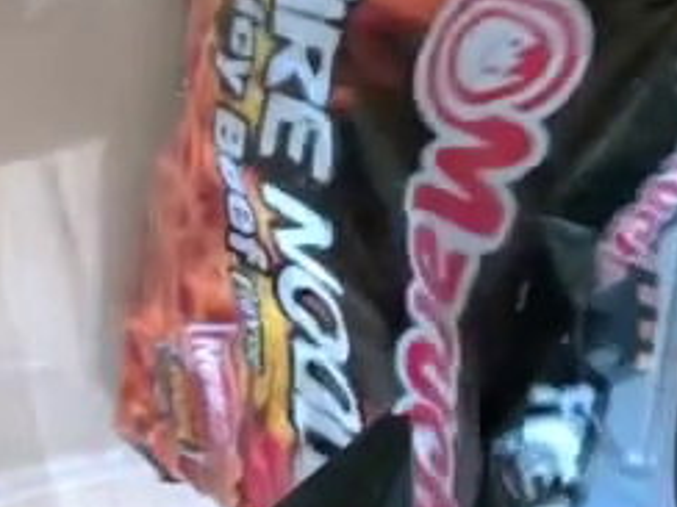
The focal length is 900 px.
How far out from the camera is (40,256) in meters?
0.18

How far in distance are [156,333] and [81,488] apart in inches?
1.89

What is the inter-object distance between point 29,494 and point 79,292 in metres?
0.05

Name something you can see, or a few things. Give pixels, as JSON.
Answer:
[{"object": "dark noodle packet", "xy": [381, 283]}]

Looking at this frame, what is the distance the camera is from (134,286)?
193 millimetres

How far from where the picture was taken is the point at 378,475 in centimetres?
8.6

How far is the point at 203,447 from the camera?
0.559 ft

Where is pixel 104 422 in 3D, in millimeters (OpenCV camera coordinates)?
(-50, 37, 200)

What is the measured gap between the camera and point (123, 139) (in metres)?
0.18

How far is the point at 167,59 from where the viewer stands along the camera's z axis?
18.2 cm

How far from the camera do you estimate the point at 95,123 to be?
181mm

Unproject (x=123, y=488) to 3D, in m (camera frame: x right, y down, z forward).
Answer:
(-0.048, 0.053, 0.207)

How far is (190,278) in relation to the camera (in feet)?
0.55
